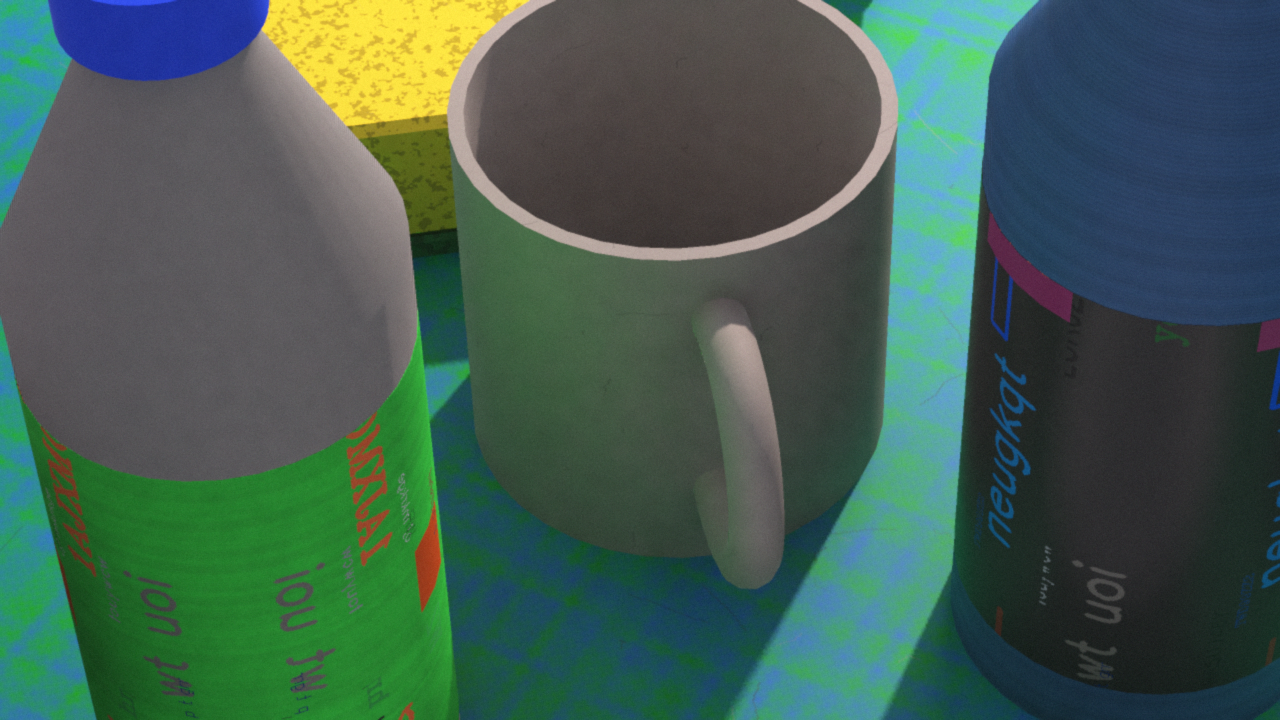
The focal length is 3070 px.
1. camera to the surface at <265, 26> distance pls
(1) 138.9 cm
(2) 648.2 cm
(3) 300.1 cm
(4) 64.3 cm
(4)
2. Let me know the depth of the surface at <0, 333>.
(1) 63.4 cm
(2) 106.2 cm
(3) 37.8 cm
(1)
3. What's the camera depth reading for the mug at <681, 324>?
(1) 54.2 cm
(2) 11.3 cm
(3) 24.8 cm
(4) 5.2 cm
(1)
4. The surface at <336, 89> or the surface at <1091, 696>: which one is nearer the camera?
(1) the surface at <1091, 696>
(2) the surface at <336, 89>
(1)
5. Give the depth of the surface at <1206, 202> relative to the camera.
(1) 162.5 cm
(2) 46.3 cm
(3) 86.8 cm
(2)
6. Looking at this photo, what's the depth of the surface at <619, 551>?
(1) 180.8 cm
(2) 103.1 cm
(3) 317.1 cm
(4) 58.8 cm
(4)
7. What distance separates the surface at <77, 329> from the camera?
(1) 43.8 cm
(2) 73.9 cm
(1)
